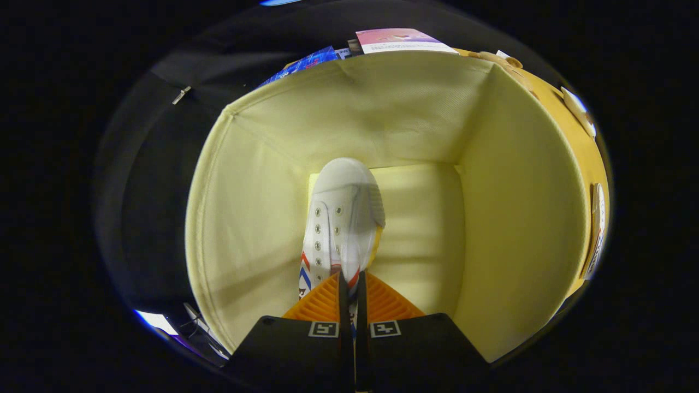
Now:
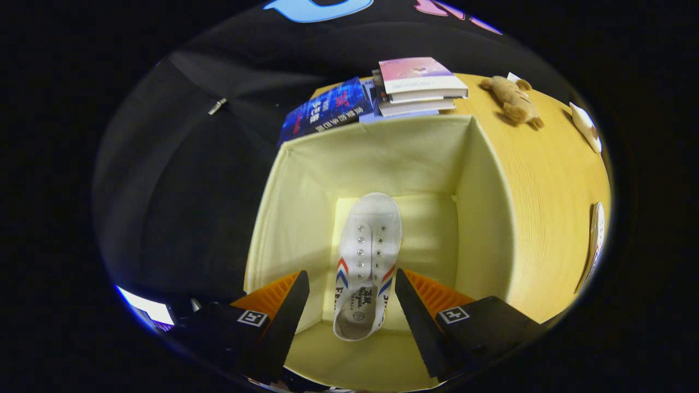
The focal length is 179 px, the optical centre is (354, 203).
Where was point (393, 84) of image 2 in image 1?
[372, 46]
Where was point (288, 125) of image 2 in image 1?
hidden
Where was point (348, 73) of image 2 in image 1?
[321, 47]
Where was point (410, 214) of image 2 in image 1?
[402, 190]
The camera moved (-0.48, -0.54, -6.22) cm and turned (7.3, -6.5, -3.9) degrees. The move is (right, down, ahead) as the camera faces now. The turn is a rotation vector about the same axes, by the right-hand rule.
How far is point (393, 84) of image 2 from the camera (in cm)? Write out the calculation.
In image 1: (372, 46)
Lens distortion: too large to triangulate
Estimated depth: about 27.5 cm
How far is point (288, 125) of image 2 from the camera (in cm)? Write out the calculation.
In image 1: hidden, so can't triangulate
Estimated depth: about 44.9 cm
